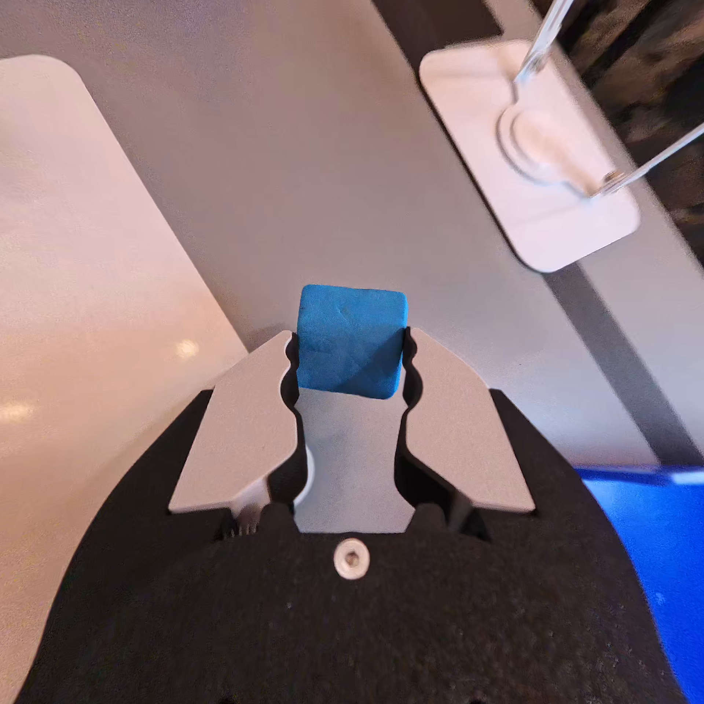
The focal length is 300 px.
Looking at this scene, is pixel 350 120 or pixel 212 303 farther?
pixel 350 120

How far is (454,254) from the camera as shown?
236mm

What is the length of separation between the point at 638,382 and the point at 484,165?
23.2 cm

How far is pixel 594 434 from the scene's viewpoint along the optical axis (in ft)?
0.771

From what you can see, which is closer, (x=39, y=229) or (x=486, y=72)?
(x=39, y=229)

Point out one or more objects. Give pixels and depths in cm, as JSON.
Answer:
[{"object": "blue foam eraser", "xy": [350, 343], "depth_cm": 13.2}, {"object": "whiteboard", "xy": [95, 266], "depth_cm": 17.0}]

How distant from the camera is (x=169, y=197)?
18.9 cm

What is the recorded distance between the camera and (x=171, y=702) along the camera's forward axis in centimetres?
3.6

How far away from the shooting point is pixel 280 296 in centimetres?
19.5

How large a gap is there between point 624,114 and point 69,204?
2.427 meters

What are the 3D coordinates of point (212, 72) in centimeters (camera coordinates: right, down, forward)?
(-10.1, -20.3, 21.5)

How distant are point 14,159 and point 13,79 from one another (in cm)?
5.5

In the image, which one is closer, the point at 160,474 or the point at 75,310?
the point at 160,474

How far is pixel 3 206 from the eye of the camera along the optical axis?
16.5 cm

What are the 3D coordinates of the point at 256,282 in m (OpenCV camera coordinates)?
(-0.063, -0.046, 0.193)

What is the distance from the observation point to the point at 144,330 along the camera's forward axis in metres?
0.171

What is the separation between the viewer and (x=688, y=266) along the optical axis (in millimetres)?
304
